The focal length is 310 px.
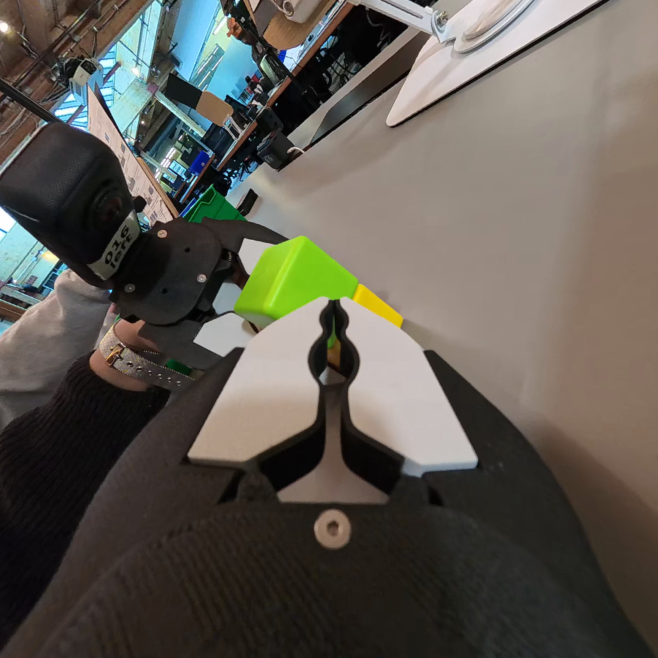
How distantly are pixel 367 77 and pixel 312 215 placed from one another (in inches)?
12.95

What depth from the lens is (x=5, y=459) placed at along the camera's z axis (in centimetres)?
25.2

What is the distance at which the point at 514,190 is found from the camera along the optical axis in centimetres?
17.0

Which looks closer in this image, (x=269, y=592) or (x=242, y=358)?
(x=269, y=592)

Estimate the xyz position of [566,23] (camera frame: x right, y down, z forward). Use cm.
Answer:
(16.6, -21.4, 20.2)

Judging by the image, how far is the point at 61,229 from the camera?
0.122m

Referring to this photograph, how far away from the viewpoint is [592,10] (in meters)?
0.189

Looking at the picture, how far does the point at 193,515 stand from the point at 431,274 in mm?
172

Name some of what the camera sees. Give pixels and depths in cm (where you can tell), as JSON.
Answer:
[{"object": "metal watch band", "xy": [143, 363]}, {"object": "green cube", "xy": [294, 280], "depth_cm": 13.6}, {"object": "yellow block", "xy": [377, 308]}, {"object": "table", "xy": [523, 268], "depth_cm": 14.4}, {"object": "green bin", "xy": [211, 205], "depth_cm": 44.0}]

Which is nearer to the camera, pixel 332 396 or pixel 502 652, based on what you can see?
pixel 502 652

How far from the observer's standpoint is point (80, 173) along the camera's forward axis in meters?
0.119

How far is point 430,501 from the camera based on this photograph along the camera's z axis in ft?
0.201

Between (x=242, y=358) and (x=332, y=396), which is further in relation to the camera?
(x=332, y=396)

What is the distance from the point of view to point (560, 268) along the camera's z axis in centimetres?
13.2

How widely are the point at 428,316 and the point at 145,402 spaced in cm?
25.4

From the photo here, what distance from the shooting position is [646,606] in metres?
0.079

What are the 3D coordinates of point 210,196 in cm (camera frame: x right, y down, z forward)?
(-17.8, -20.3, 46.1)

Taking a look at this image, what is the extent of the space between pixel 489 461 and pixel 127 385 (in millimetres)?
289
